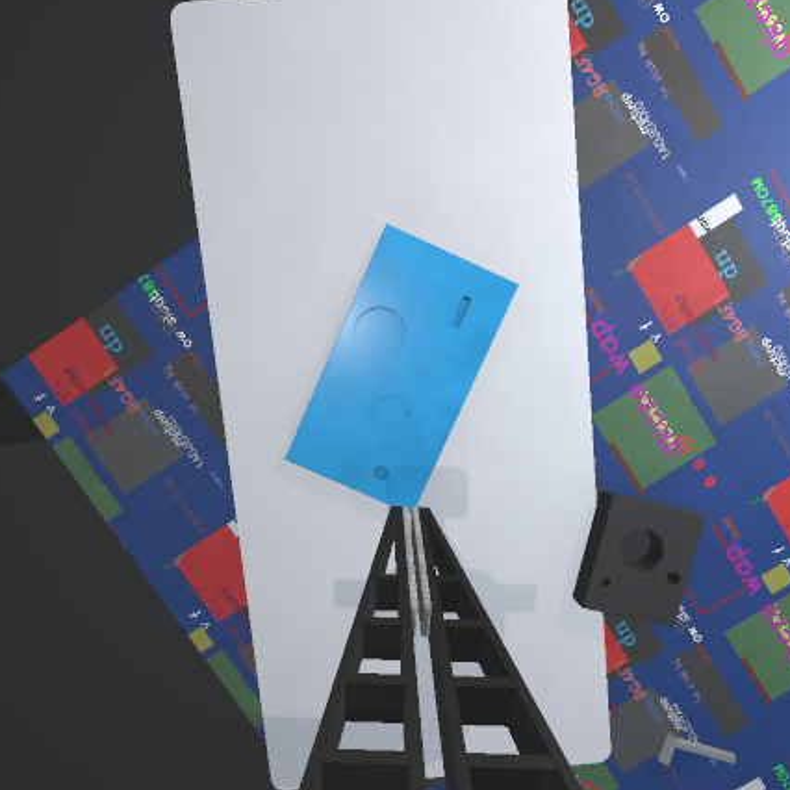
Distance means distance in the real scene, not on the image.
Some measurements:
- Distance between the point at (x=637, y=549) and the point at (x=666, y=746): 168 mm
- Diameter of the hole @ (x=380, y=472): 12 mm
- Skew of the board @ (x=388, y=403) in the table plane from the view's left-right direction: 66°
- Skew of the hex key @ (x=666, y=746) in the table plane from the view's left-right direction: 17°
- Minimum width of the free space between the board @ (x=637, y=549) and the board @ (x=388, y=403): 129 mm
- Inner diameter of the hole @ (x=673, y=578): 11 mm
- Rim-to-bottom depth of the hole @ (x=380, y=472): 10 mm
